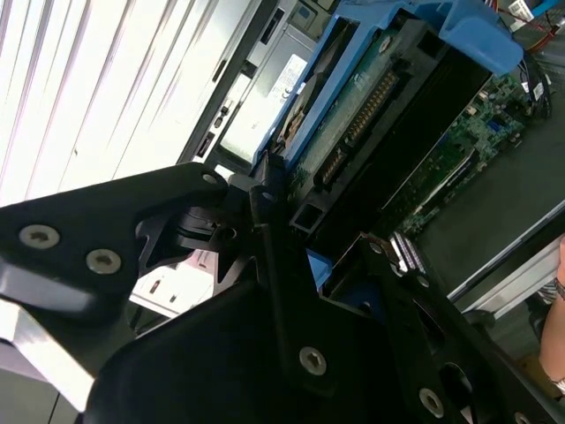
Query: The point at column 192, row 13 is it farther from camera than the point at column 25, row 250?
Options: Yes | No
Result: Yes
Query: The point at column 131, row 156 is it farther from camera than the point at column 37, row 211?
Options: No | Yes
Result: Yes
Query: The point at column 465, row 269 is it farther from camera than the point at column 212, row 389?
Options: No | Yes
Result: Yes
Query: How far into the scene is the point at column 262, row 342, counting from the camera?
Options: 4 centimetres | 7 centimetres
Result: 7 centimetres
Query: Please estimate how far the point at column 131, row 156 lies from the point at column 25, row 250.
Options: 25 centimetres | 92 centimetres | 176 centimetres | 48 centimetres
Result: 48 centimetres
Query: What is the distance between the point at column 262, row 342 and the point at column 37, row 211, measured point to point?
Options: 5 centimetres | 4 centimetres
Result: 5 centimetres
